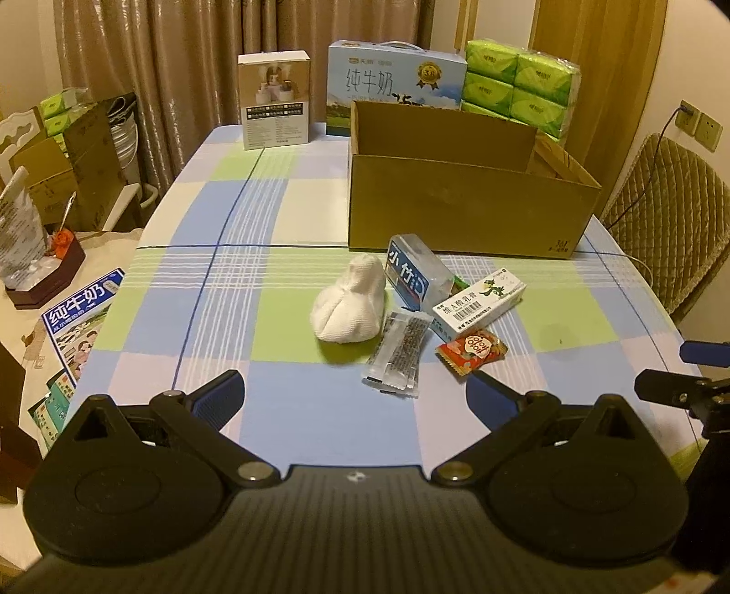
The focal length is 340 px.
(1) Could you tell me how far apart the red sweet wrapper at pixel column 470, row 346 and the blue label at pixel column 411, row 274 really are?
Solution: 9.1 centimetres
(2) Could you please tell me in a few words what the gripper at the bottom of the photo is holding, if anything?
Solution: Nothing; its jaws are open
(3) Please report how much more distance separates the camera from the spot at pixel column 310, row 80 than from the spot at pixel column 427, row 199.
Solution: 17.2 centimetres
(4) How far does the camera sit from the blue label at pixel column 411, row 274?
Solution: 33.4 centimetres
(5) From the camera, how far is the red sweet wrapper at pixel column 470, row 346?
Solution: 30.6 centimetres
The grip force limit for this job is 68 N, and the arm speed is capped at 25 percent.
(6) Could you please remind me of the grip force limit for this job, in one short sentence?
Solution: The grip force limit is 68 N.
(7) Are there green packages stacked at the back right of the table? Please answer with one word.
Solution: Yes
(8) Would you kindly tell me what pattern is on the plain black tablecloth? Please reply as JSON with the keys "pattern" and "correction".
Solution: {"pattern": "checked", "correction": "The tablecloth is not plain black; it has pale blue, green and white checks with dark lines."}
